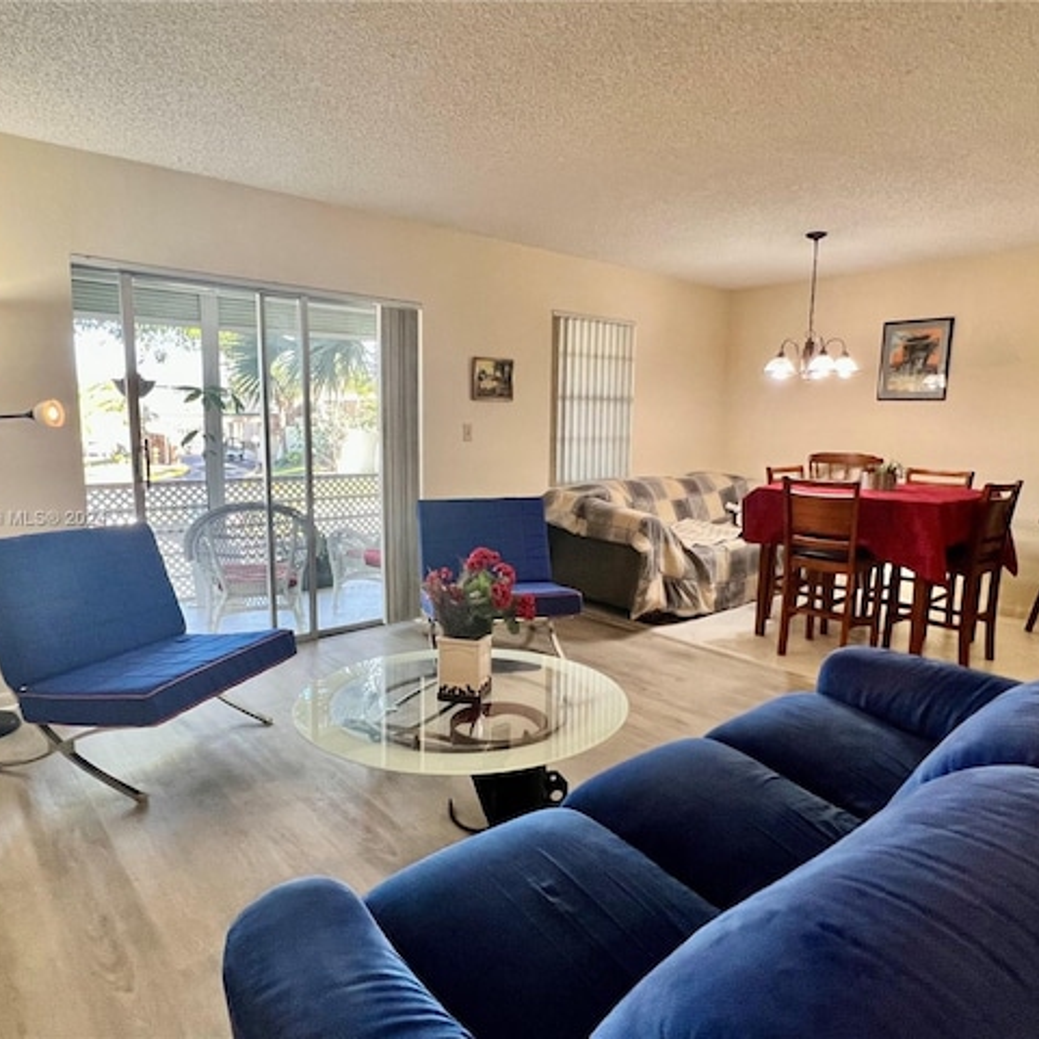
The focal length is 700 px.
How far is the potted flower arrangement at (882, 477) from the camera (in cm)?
393.8
